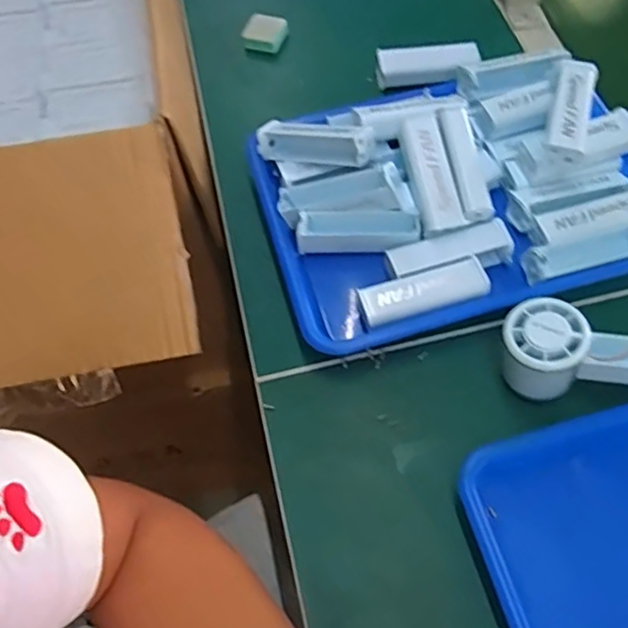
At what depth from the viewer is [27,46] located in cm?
60.6

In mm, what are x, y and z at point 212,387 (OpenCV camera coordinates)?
(-133, 98, 825)

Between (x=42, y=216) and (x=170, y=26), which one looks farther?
(x=170, y=26)

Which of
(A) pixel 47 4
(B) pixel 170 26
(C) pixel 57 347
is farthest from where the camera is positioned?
(A) pixel 47 4

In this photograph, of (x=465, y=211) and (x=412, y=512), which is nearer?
(x=412, y=512)

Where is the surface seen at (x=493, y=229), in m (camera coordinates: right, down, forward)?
(0.149, -0.070, 0.506)

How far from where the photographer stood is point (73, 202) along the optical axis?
0.475 meters

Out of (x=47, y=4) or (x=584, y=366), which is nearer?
(x=584, y=366)

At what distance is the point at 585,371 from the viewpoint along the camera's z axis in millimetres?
432

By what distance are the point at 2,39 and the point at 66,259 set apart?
279 millimetres

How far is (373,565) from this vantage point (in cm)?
40.7

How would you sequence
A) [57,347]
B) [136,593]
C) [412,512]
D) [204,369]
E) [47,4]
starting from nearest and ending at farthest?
[136,593] → [412,512] → [57,347] → [47,4] → [204,369]

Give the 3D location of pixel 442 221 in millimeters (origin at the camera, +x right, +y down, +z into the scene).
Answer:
(104, -74, 496)

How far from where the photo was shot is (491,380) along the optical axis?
46.3 cm

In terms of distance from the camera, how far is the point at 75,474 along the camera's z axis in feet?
1.069

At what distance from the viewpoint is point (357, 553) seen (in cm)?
41.3

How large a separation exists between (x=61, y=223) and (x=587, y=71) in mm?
447

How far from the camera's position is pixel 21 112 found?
21.95 inches

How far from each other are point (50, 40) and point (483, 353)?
19.57 inches

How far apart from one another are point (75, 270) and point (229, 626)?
11.09 inches

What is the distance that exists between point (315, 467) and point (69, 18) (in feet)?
1.623

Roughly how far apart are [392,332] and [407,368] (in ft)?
0.104

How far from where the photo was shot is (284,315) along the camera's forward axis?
1.635 feet
